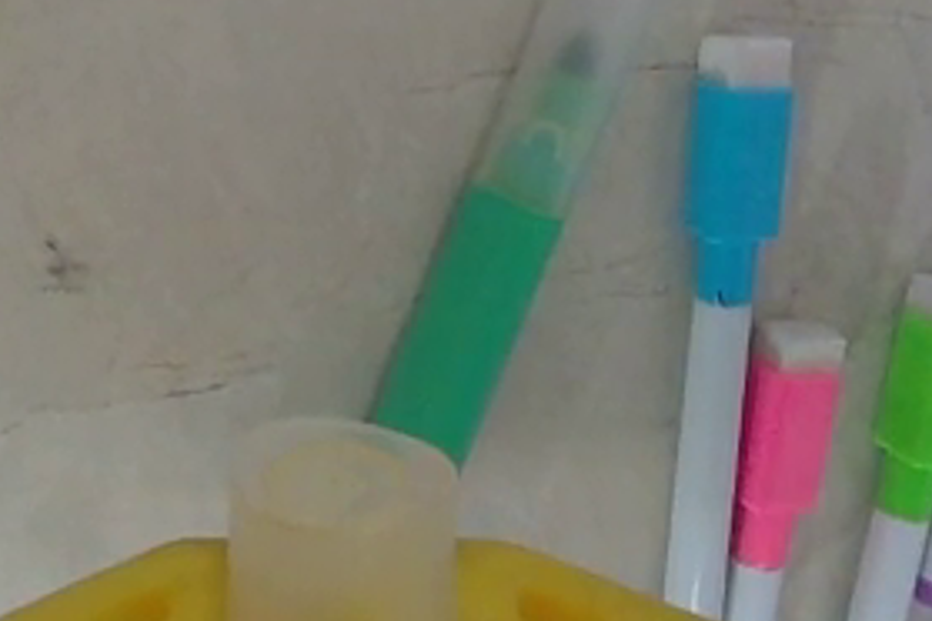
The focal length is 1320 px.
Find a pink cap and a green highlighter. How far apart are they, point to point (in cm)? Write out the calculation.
Pink cap: pixel (793, 388), depth ≈ 20.9 cm
Green highlighter: pixel (452, 355), depth ≈ 19.1 cm
Offset in the image plane ≈ 5.7 cm
Depth offset = 20.9 − 19.1 = 1.8 cm
Total distance = √(offset in the image plane² + depth offset²) = √(5.7² + 1.8²) = 6.0 cm
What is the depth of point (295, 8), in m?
0.18
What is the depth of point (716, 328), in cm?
20.6
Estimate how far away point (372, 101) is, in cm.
19.1
